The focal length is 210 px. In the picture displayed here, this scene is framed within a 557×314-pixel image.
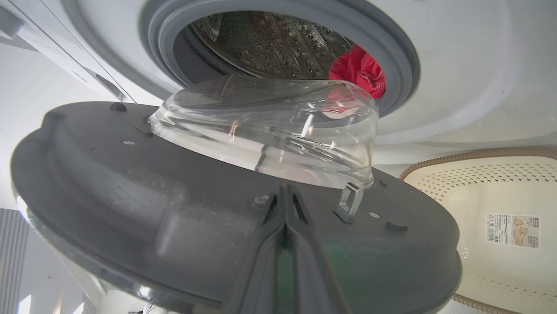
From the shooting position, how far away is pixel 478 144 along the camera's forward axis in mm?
337

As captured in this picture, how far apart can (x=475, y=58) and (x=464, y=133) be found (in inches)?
7.47

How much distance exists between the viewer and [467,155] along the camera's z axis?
0.360 meters

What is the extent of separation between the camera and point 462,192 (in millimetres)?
405

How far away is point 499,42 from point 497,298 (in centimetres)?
37.4

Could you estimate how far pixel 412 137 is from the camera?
15.13 inches

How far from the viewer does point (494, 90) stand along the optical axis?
0.679 ft

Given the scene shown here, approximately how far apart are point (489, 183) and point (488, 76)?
1.056 feet

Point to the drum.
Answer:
[270, 44]

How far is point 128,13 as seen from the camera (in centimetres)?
20.8

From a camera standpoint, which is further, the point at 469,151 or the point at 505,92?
the point at 469,151

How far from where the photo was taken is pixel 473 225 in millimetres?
411

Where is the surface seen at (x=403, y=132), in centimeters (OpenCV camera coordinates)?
(22.3, -4.1, 37.3)

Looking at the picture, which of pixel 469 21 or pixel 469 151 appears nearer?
pixel 469 21

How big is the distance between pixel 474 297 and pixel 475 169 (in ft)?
0.686

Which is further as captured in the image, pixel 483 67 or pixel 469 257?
pixel 469 257

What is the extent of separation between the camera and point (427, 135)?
36.1cm

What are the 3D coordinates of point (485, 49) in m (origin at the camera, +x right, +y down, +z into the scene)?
(0.165, -0.084, 0.159)
